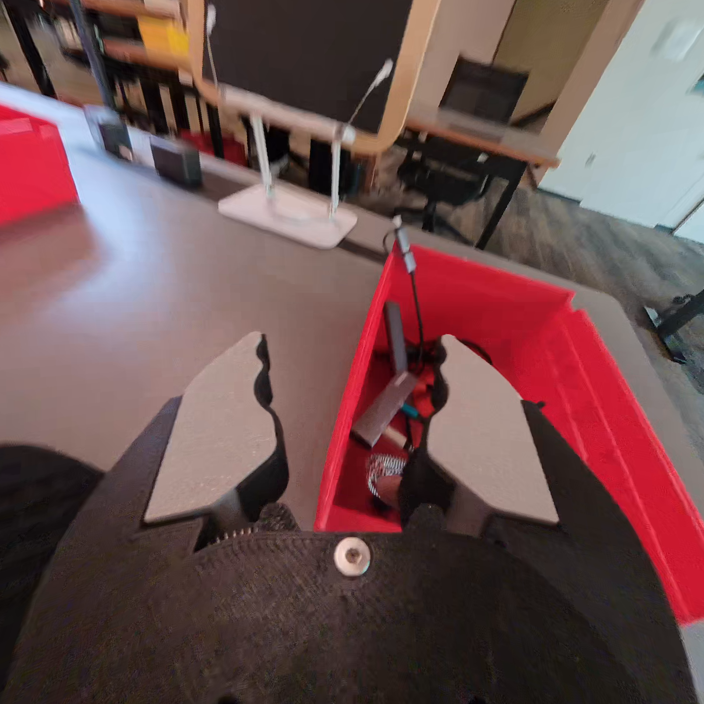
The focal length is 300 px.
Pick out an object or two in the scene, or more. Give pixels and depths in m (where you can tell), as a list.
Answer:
- braided cable (383, 471)
- dark panel (305, 49): 0.389 m
- white stand (289, 217): 0.540 m
- grey table (152, 305): 0.342 m
- red bin (495, 305): 0.362 m

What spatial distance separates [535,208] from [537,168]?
4.054 ft

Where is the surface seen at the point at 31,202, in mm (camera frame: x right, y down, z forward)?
(-438, -204, 406)

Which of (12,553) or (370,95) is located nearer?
(12,553)

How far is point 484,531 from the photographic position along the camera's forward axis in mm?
62

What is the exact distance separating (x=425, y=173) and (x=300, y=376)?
1.588m

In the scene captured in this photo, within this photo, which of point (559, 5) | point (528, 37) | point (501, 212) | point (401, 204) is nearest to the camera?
point (501, 212)

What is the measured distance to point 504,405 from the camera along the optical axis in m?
0.087

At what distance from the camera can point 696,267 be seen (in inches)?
116.36

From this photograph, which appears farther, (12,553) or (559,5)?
(559,5)

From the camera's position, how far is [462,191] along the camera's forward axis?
1745 millimetres

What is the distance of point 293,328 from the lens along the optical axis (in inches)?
14.17

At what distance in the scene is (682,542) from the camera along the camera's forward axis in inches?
6.83

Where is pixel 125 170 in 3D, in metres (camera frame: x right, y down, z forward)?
(-0.428, -0.342, 0.561)

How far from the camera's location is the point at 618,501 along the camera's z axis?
0.701 ft

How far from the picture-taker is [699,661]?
0.211 meters

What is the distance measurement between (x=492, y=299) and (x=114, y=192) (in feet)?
2.037
